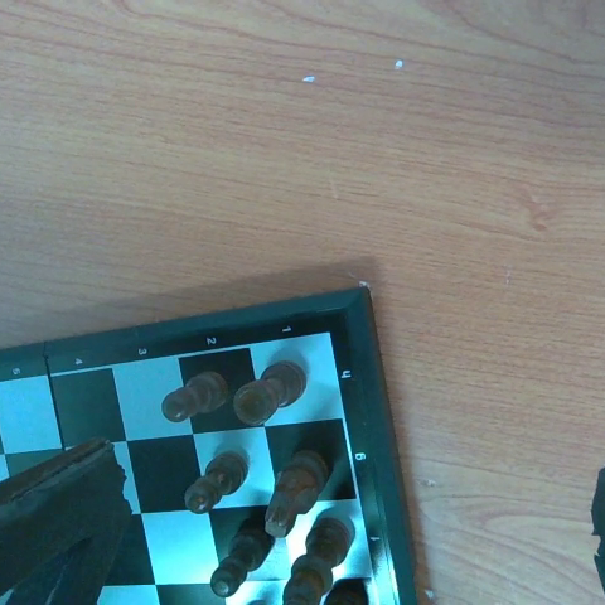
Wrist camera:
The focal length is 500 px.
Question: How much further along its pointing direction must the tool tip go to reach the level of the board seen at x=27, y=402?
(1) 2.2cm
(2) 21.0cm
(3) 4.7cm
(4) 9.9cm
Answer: (4)

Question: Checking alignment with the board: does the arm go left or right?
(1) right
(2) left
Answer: (2)

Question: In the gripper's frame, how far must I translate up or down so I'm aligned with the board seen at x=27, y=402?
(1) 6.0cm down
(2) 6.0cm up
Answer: (1)

